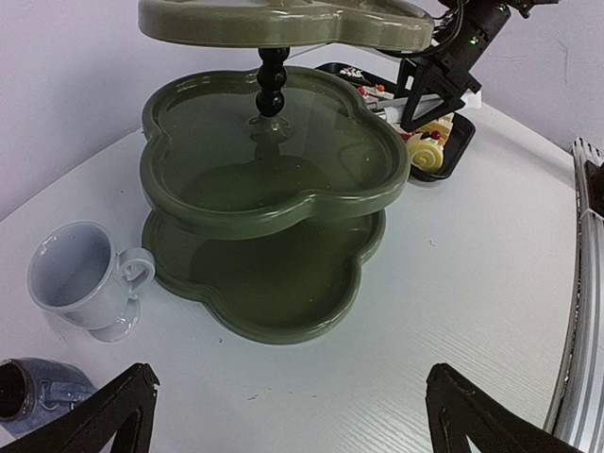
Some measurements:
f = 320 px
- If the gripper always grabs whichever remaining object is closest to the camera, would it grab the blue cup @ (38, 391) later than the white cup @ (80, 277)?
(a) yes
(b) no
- b
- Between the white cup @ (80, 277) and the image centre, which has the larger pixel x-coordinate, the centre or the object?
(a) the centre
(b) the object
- a
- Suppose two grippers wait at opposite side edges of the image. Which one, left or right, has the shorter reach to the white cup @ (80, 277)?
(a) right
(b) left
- b
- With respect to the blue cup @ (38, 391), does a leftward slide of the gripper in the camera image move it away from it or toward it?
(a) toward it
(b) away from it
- a
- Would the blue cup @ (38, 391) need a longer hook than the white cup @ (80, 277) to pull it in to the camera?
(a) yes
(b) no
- b
